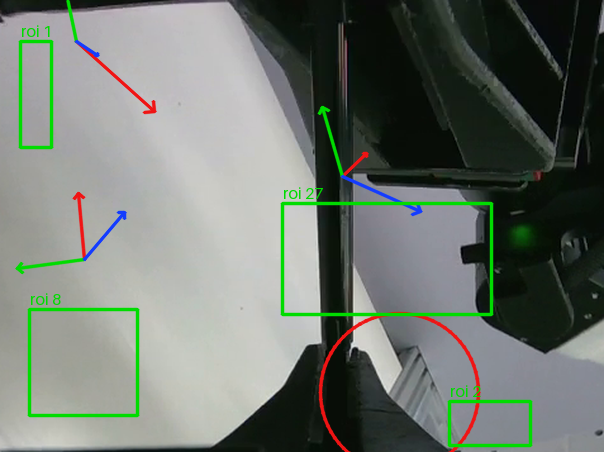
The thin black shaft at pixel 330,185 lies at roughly 0.098 metres from the camera.
